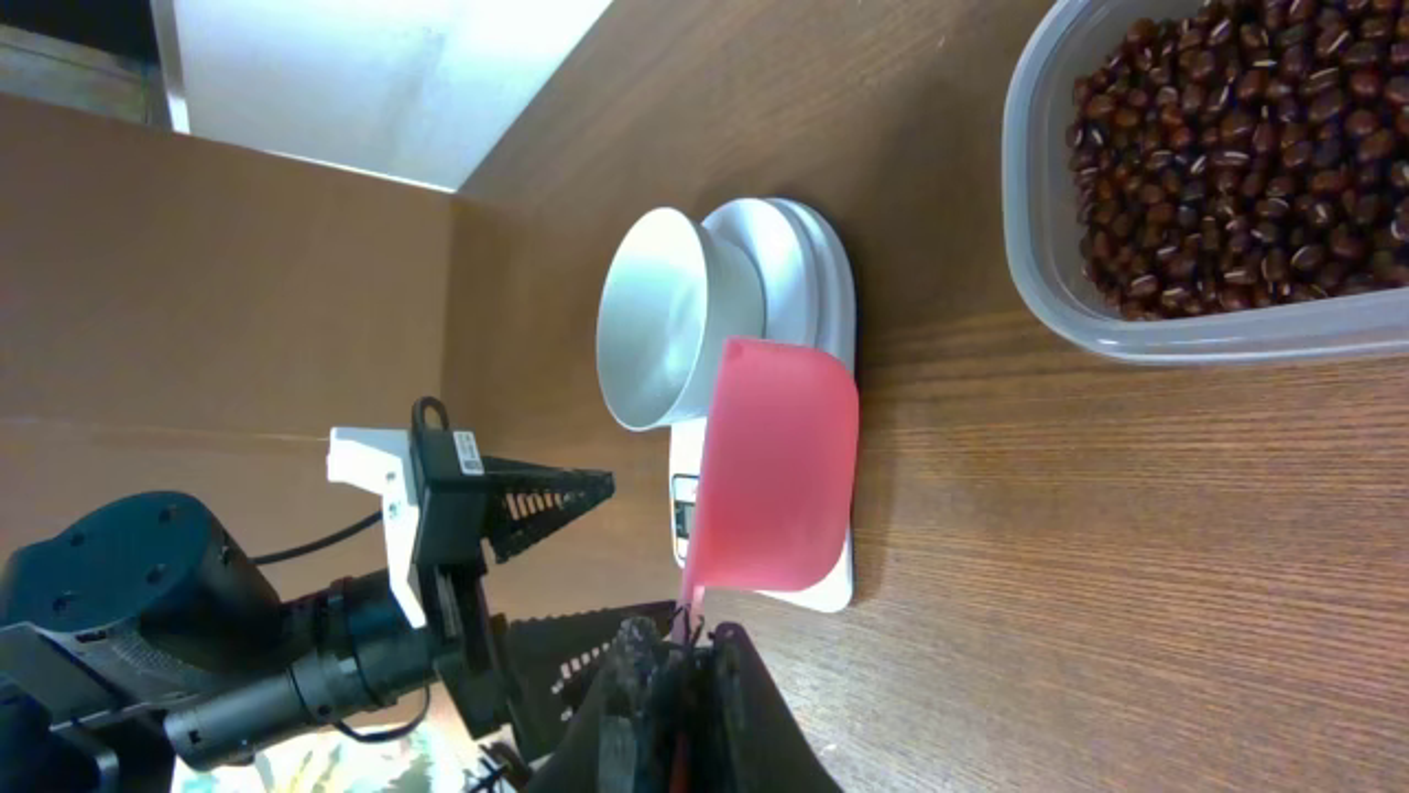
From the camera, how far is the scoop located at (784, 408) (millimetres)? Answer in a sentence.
The distance from the camera to the scoop located at (784, 408) is 111 mm.
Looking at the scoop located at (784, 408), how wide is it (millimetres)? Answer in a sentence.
Measured across, the scoop located at (784, 408) comes to 23 mm.
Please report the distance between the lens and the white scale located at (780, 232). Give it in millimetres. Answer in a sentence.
Along the camera's viewing axis, the white scale located at (780, 232) is 373 mm out.
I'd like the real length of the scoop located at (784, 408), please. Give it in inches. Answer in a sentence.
The physical length of the scoop located at (784, 408) comes to roughly 1.5 in.
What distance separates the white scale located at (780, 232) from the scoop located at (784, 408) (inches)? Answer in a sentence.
Measured in 3D, the distance from the white scale located at (780, 232) to the scoop located at (784, 408) is 10.9 in.
